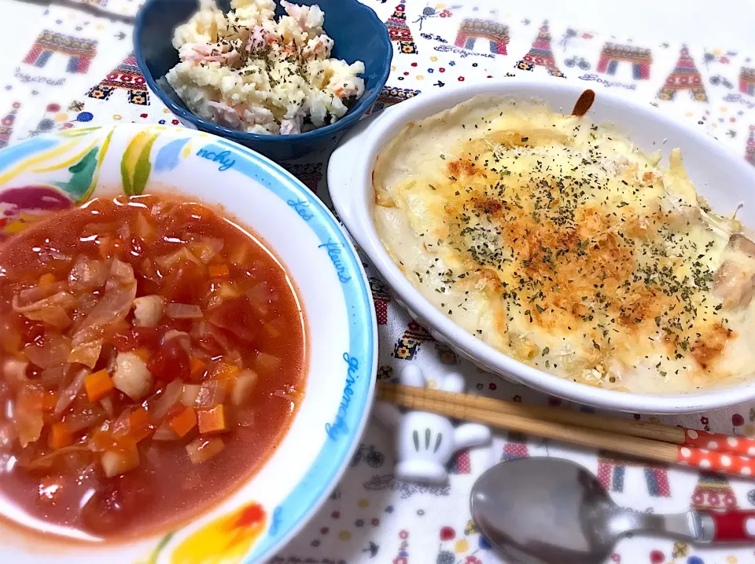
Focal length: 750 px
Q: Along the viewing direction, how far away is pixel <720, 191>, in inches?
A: 15 inches
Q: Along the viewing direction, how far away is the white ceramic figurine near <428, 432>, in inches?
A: 13 inches
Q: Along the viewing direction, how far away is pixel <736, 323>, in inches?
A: 14 inches
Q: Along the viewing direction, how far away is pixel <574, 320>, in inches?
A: 13 inches
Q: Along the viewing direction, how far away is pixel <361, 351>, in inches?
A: 11 inches
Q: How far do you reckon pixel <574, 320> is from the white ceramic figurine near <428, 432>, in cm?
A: 9 centimeters
